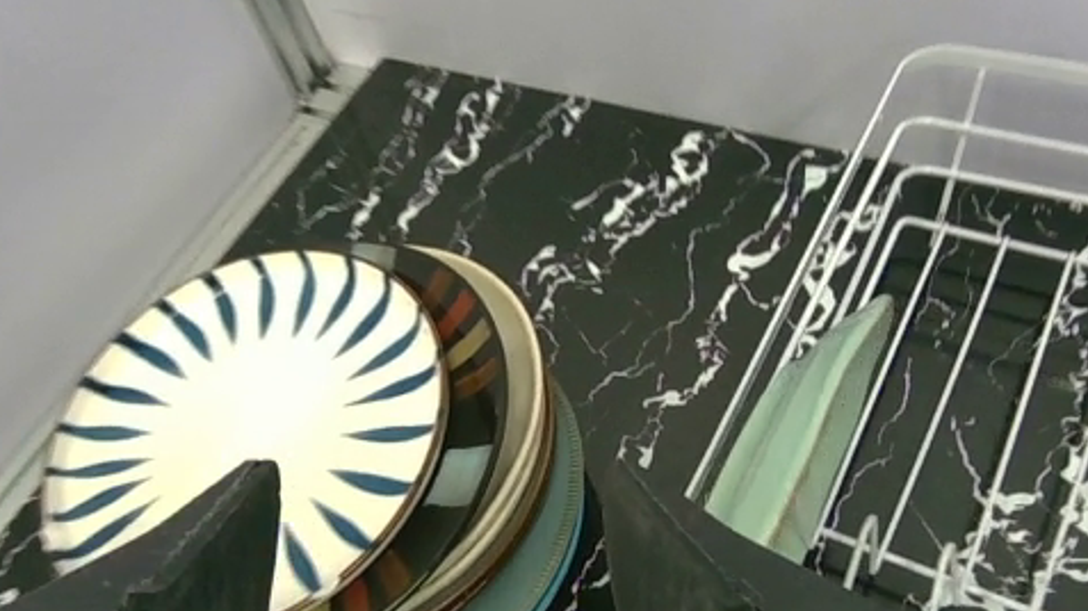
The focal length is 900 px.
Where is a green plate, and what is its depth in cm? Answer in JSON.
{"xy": [772, 489], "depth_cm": 23.0}
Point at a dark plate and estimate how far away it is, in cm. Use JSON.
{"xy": [436, 523], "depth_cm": 35.0}
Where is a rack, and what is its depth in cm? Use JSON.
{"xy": [1000, 197], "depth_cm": 49.4}
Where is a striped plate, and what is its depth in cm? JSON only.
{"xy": [295, 359], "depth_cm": 43.2}
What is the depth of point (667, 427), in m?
0.473
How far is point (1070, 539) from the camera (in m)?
0.392
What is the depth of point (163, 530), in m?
0.113
